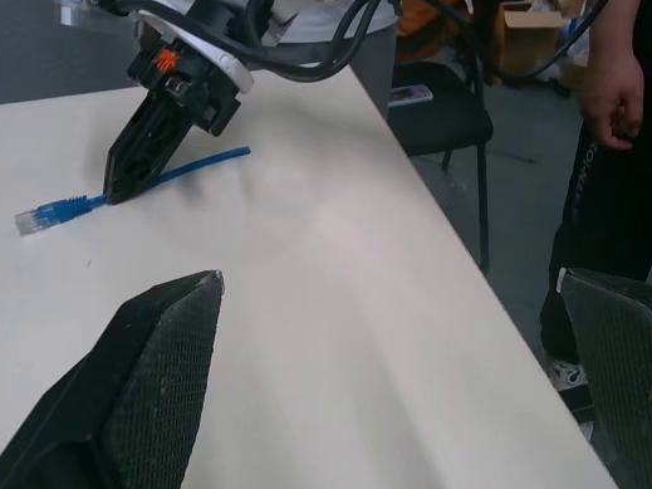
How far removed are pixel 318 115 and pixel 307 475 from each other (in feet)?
0.961

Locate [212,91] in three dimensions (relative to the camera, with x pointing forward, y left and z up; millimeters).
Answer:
(301, 68, 92)

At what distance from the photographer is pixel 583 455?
0.693ft

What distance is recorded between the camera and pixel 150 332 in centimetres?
7.2

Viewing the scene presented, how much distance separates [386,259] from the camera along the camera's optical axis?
30.3cm

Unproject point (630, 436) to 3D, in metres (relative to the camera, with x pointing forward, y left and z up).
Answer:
(0.075, -0.048, -0.031)

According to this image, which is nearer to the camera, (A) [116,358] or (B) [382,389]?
(A) [116,358]

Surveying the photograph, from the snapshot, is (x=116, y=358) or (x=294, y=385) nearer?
(x=116, y=358)

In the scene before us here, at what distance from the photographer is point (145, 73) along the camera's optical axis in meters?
0.299

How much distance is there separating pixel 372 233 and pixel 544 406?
14.5 centimetres

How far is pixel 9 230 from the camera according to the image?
0.329m

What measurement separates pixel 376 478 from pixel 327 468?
0.070ft

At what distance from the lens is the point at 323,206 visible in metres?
0.340

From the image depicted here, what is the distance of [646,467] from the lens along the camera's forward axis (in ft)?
0.233

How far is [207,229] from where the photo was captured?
0.327 metres

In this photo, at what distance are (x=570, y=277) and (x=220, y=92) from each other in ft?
0.833

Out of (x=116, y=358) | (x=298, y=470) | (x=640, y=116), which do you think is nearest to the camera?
(x=116, y=358)
